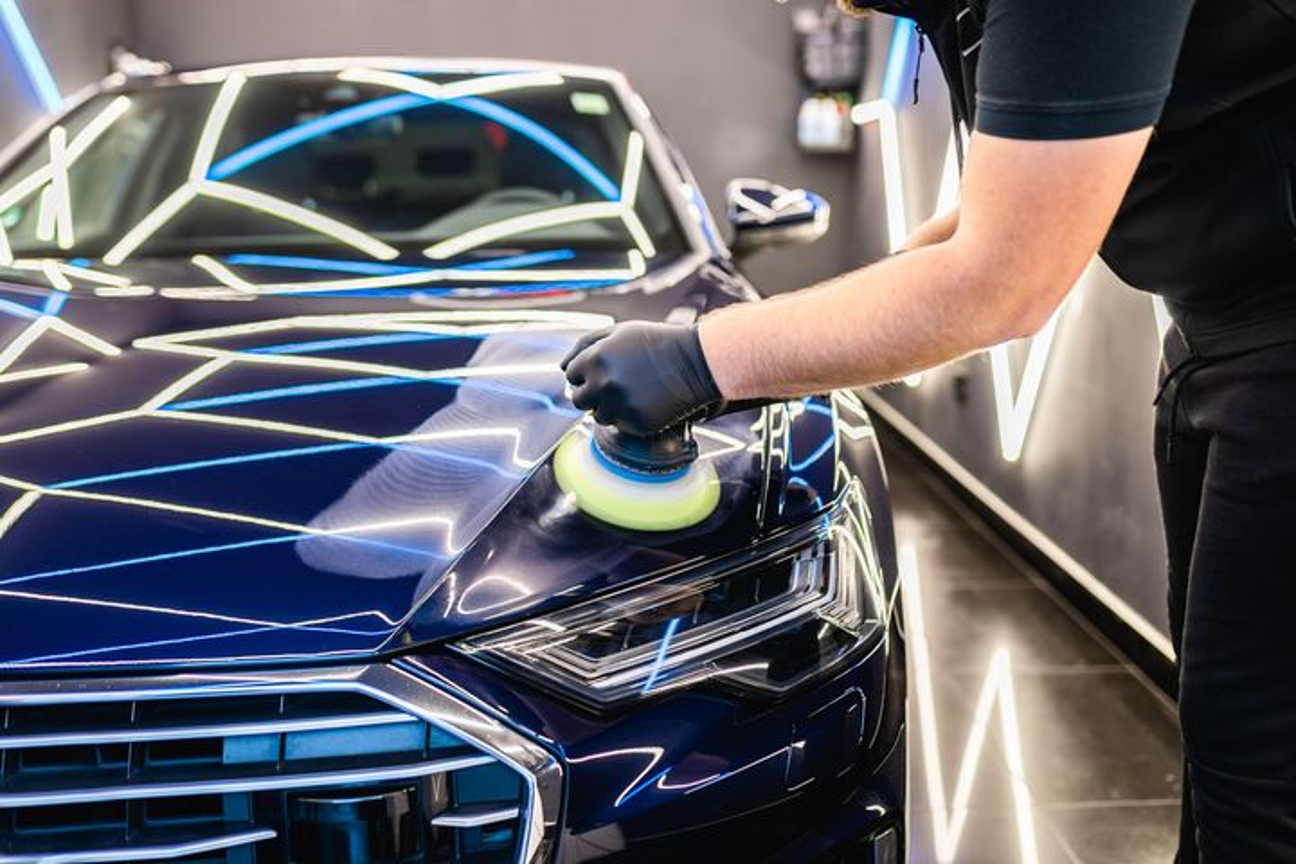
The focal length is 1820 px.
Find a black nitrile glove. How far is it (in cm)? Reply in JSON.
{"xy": [641, 377], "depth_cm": 196.5}
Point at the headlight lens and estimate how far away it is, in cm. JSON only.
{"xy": [713, 620], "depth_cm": 200.7}
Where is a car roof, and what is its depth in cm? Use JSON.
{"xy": [371, 63], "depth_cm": 332.7}
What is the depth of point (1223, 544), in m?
1.924
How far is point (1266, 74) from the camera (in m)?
1.799
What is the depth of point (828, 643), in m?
2.055
